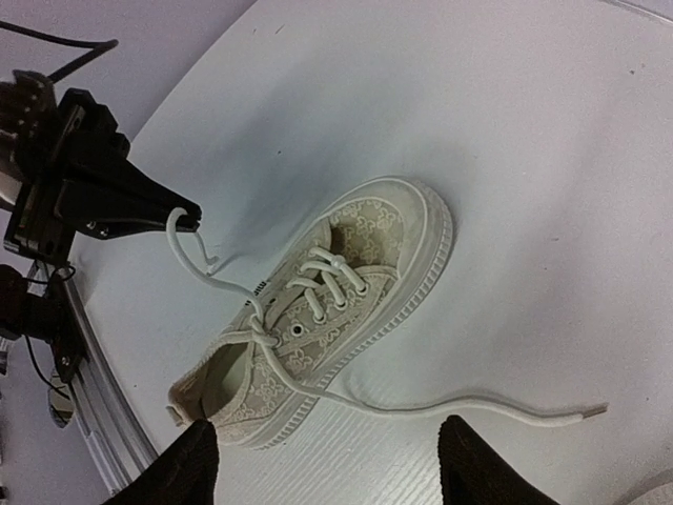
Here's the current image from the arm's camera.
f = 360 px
Query: Can you tell how far the spot at (289, 181) is from the camera (meters)?
Result: About 0.354 m
Query: Work out whether the spot at (77, 438) or the spot at (545, 158) is the more distant one.
Result: The spot at (77, 438)
Query: If I'm looking through this camera, how far away is the spot at (546, 157) (meters)?
Result: About 0.252 m
Query: Length of the straight line joining the spot at (546, 157) and the spot at (77, 438) (meters)?
Result: About 0.609 m
